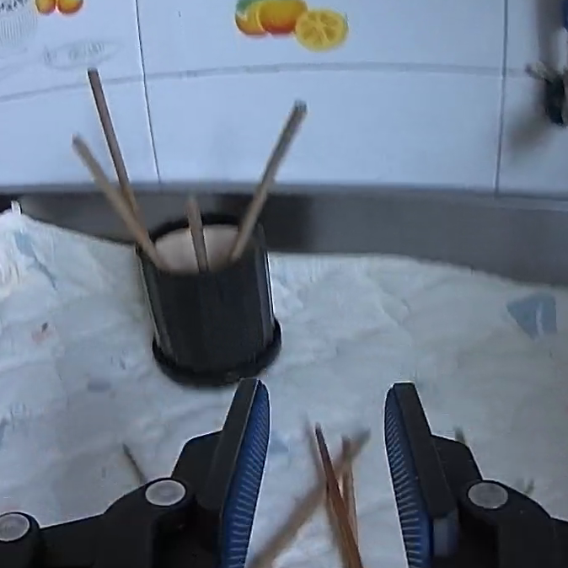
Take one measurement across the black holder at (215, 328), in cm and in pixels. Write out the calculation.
Real size: about 9.7 cm
Edges: (150, 312), (270, 290)
Apparent size = sqrt((270 - 150)^2 + (312 - 290)^2) = 122 px
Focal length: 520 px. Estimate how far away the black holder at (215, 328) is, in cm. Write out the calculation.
Depth = focal length * real size / apparent size = 520 * 9.7 / 122 = 41.3 cm
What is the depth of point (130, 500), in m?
0.074
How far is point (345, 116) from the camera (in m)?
0.447
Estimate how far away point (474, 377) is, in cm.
39.7
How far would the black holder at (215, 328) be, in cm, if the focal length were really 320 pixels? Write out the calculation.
Depth = focal length * real size / apparent size = 320 * 9.7 / 122 = 25.4 cm
